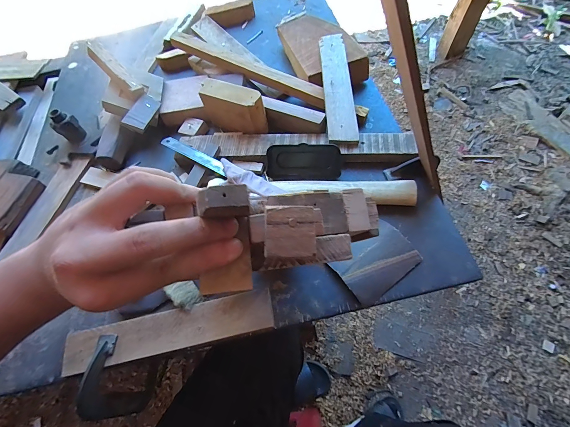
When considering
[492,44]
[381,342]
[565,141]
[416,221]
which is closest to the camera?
[416,221]

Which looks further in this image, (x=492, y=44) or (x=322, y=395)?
(x=492, y=44)

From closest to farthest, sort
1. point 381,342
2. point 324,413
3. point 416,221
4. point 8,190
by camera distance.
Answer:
point 416,221 → point 8,190 → point 324,413 → point 381,342

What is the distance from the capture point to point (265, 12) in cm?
70.3

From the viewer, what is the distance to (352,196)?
0.748 ft

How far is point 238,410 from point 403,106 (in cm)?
151.5

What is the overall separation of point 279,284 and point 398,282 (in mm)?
148

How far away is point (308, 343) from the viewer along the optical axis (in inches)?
38.07

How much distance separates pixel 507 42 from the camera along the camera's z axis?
174.4 cm

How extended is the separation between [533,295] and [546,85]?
3.981ft

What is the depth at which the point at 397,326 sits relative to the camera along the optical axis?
1.012m

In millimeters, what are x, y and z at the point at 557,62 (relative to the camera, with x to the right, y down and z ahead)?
(1548, -858, 1658)

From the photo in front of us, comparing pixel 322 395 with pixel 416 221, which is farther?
pixel 322 395

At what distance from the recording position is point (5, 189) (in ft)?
1.521

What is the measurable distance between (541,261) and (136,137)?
4.631 feet

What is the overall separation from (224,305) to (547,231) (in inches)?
54.20

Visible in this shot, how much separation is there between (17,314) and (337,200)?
259 millimetres

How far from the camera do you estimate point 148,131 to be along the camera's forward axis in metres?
0.516

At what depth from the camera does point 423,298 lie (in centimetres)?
105.9

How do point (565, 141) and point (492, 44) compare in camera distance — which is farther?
point (492, 44)

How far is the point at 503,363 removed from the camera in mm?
939

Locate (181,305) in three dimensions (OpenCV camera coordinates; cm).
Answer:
(-12.7, 11.3, 35.7)

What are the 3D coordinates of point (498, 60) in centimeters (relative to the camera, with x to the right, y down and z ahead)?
(120.8, -86.4, 164.9)
